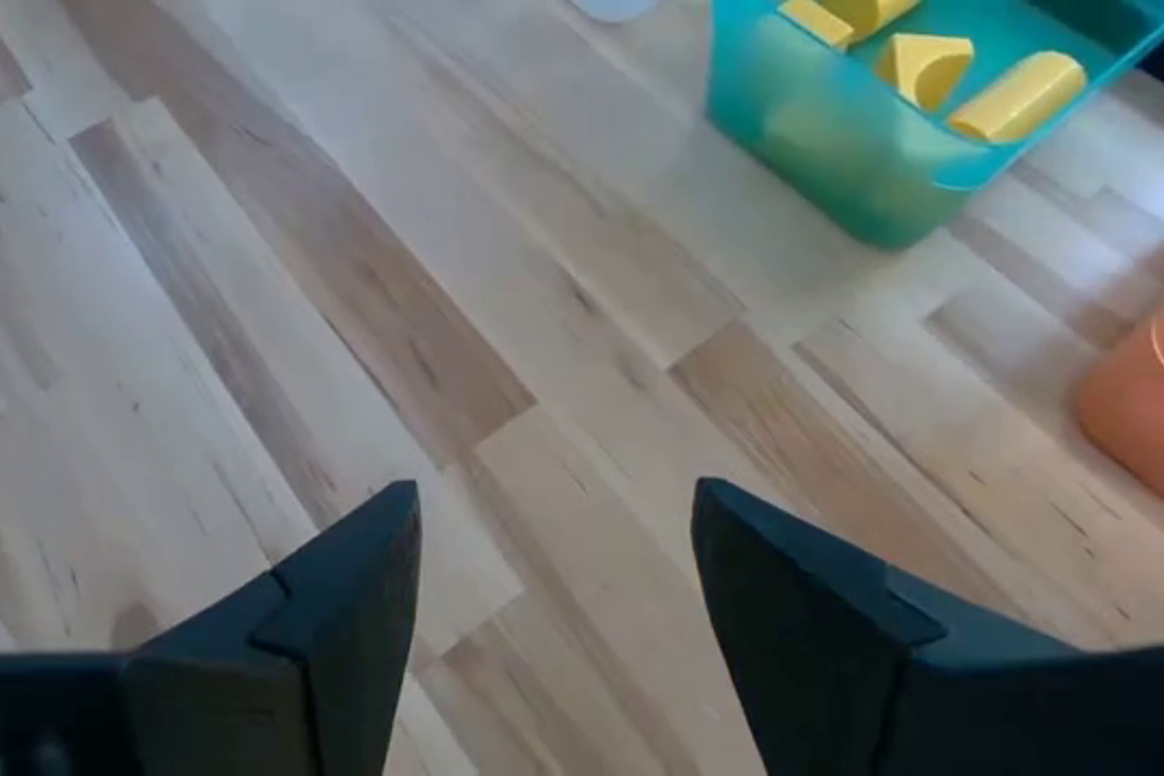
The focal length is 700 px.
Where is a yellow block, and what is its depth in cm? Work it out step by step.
Location: (1014, 106)
Edge pixels: (1002, 78), (1039, 126)
Size in the image = √((1039 - 1002)² + (126 - 78)²) = 61 px
True size ≈ 2.4 cm
Distance from the camera = focal length × true size / size in the image = 700 × 2.4 / 61 = 27.5 cm
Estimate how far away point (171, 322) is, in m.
0.271
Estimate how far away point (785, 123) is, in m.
0.272
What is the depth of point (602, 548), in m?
0.233
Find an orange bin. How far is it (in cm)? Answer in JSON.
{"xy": [1124, 402], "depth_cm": 22.5}
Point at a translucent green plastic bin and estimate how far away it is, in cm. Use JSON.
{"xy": [876, 160], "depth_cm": 24.6}
